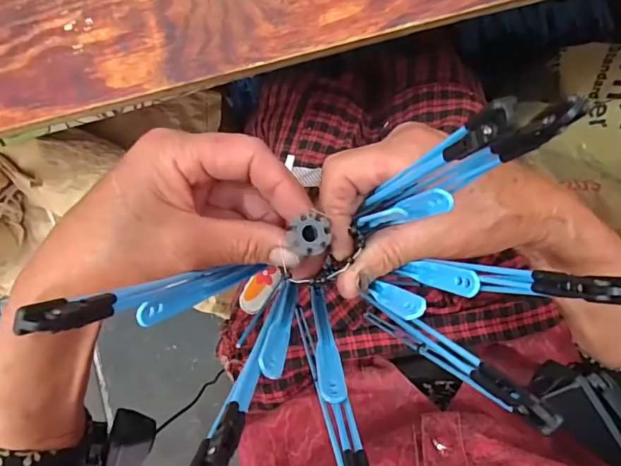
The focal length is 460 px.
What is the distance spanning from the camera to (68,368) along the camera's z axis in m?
0.25

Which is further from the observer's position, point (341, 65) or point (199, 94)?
point (199, 94)

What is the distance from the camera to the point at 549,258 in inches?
10.37

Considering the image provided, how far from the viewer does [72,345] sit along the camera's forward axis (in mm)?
246

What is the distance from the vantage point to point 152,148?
21.5cm

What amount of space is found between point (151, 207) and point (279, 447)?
0.27 m

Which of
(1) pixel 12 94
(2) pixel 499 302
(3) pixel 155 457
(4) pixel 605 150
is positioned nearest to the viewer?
(1) pixel 12 94

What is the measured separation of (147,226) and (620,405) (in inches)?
11.50

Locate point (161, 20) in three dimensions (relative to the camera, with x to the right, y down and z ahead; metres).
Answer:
(-0.094, -0.133, 0.288)

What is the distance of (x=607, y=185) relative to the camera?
2.219ft

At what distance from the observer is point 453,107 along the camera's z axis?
0.48 meters

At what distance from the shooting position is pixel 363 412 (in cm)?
38.3

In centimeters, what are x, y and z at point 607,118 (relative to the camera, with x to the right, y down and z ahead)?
(37.0, -14.3, 57.4)

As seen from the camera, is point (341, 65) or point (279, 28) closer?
point (279, 28)

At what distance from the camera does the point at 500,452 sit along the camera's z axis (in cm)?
26.5

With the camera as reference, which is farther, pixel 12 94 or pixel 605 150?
pixel 605 150

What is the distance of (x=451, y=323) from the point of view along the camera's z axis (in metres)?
0.42

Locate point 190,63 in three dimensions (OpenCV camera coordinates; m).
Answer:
(-0.074, -0.106, 0.287)

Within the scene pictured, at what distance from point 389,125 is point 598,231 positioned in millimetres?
299

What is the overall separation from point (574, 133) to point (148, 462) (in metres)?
1.14

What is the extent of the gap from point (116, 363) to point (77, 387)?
0.97 m

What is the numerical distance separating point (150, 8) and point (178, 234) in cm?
16.5

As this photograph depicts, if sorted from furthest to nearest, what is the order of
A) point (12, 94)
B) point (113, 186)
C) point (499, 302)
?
point (499, 302), point (12, 94), point (113, 186)
